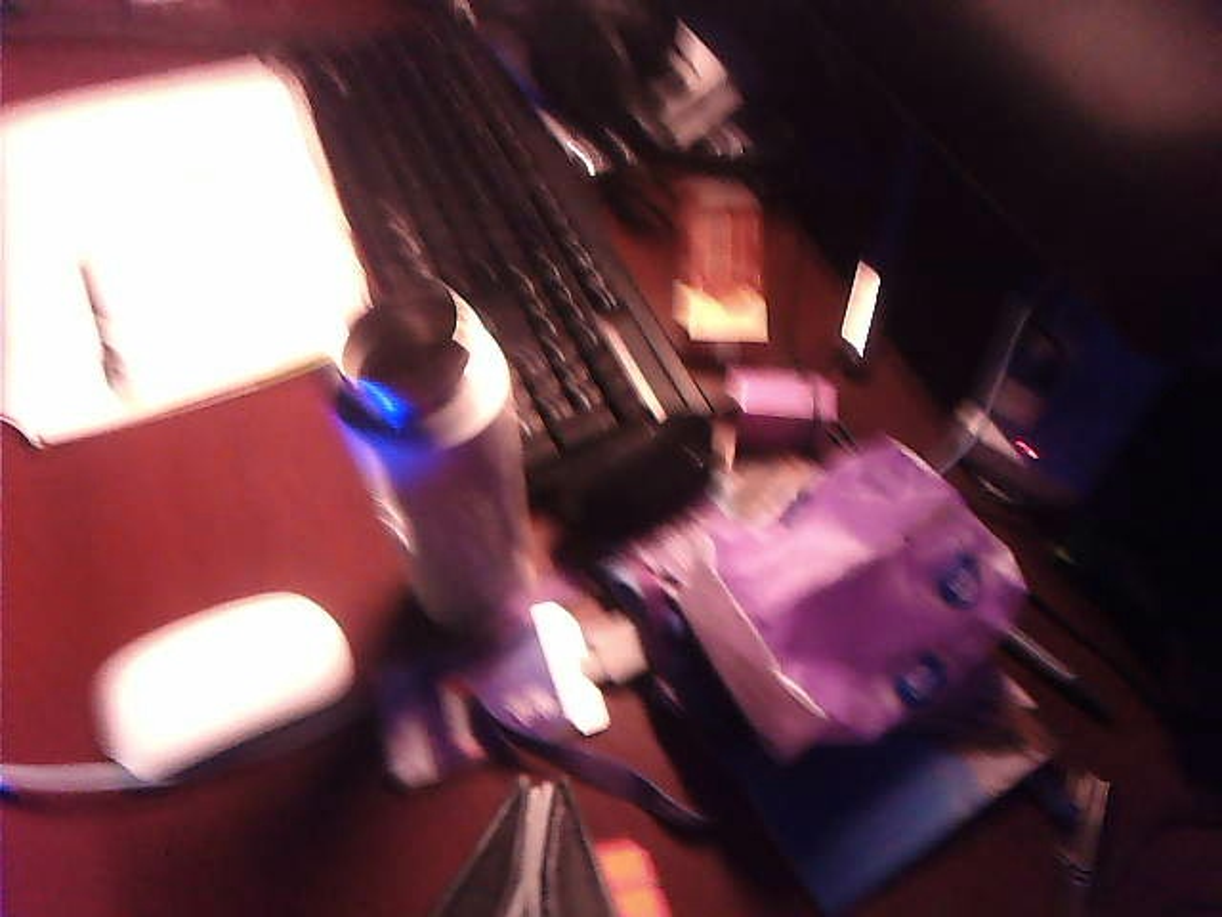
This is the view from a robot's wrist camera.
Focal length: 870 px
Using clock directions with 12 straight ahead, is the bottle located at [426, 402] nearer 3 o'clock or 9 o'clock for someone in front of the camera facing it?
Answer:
3 o'clock
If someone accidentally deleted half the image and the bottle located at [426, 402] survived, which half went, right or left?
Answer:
right
